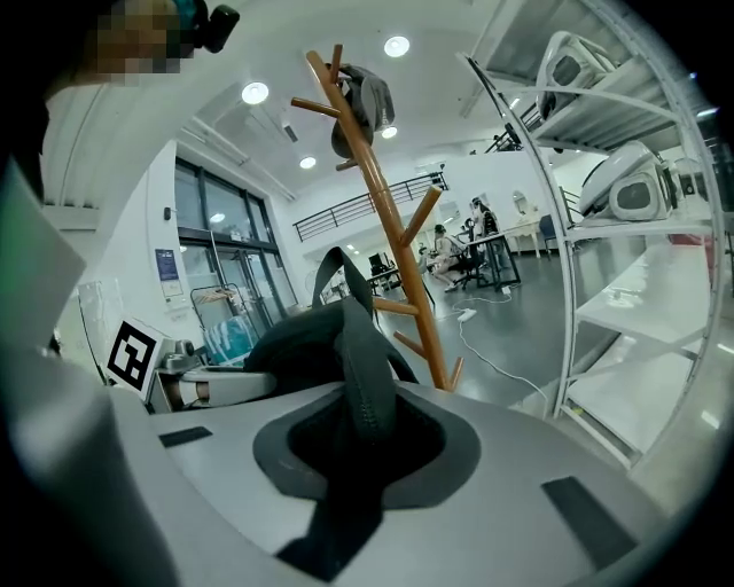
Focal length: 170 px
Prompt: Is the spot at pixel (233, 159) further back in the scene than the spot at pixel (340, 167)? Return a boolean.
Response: true

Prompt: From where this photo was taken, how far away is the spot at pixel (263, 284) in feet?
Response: 12.8 feet

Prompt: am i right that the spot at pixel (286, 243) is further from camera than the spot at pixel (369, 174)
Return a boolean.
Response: true

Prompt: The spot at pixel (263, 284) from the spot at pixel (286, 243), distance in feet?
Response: 5.7 feet

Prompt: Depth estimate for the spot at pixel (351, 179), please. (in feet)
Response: 18.1 feet

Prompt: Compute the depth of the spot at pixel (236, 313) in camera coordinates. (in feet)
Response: 9.0 feet

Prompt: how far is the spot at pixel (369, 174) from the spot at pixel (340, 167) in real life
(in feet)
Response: 0.4 feet

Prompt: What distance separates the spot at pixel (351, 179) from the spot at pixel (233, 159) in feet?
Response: 12.5 feet

